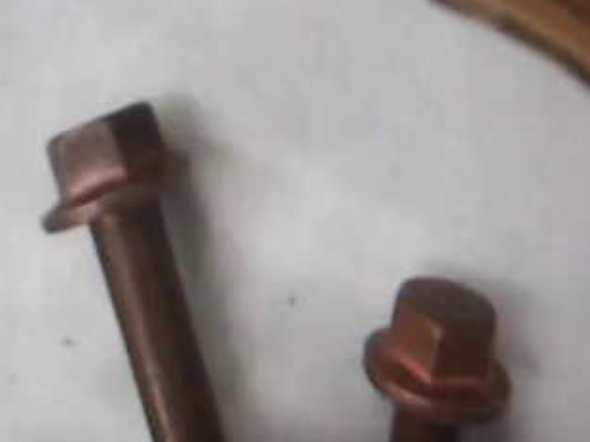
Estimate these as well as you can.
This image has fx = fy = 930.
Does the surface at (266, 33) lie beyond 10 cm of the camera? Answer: yes
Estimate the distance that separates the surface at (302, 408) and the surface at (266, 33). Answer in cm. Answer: approximately 5.2 cm
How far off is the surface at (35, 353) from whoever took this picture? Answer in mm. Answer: approximately 144 mm
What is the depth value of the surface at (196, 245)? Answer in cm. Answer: approximately 13.4 cm
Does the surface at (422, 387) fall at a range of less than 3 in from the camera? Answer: no
